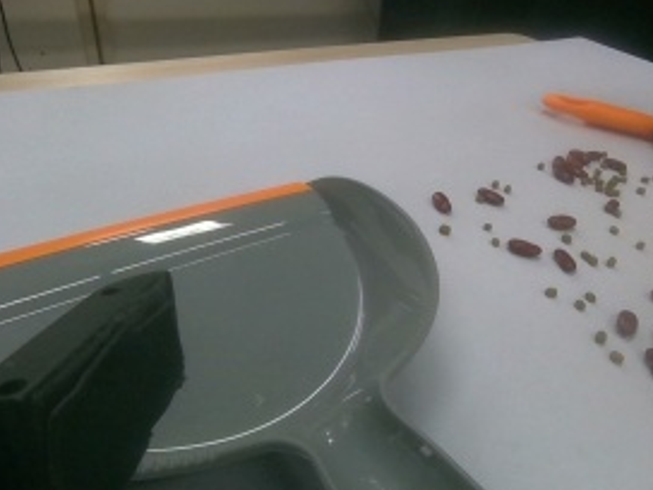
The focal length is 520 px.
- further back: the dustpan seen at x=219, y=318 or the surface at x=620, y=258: the surface at x=620, y=258
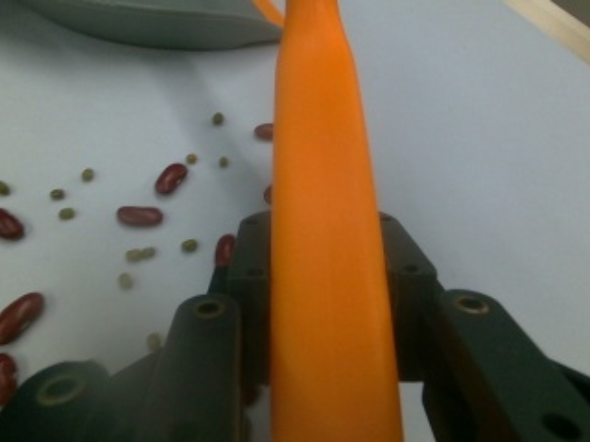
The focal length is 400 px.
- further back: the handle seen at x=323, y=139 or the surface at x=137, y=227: the surface at x=137, y=227
